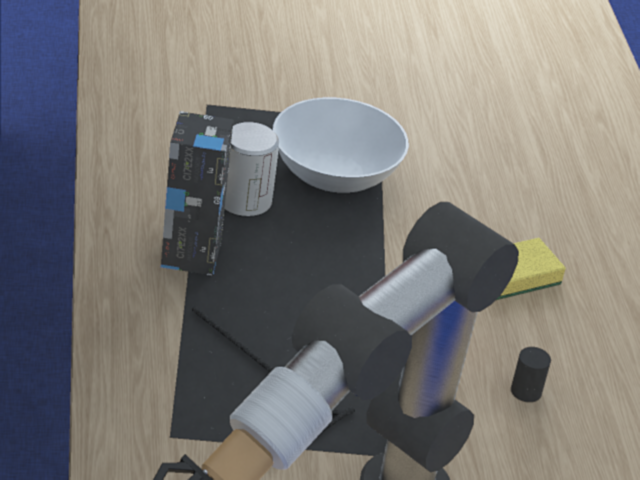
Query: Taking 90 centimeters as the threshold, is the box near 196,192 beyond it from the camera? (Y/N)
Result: Y
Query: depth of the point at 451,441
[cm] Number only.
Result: 180
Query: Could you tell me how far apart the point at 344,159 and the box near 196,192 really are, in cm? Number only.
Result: 37
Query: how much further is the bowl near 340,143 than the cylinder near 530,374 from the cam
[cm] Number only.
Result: 39
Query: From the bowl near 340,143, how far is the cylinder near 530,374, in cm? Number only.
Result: 54
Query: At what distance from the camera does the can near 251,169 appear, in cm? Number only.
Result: 222
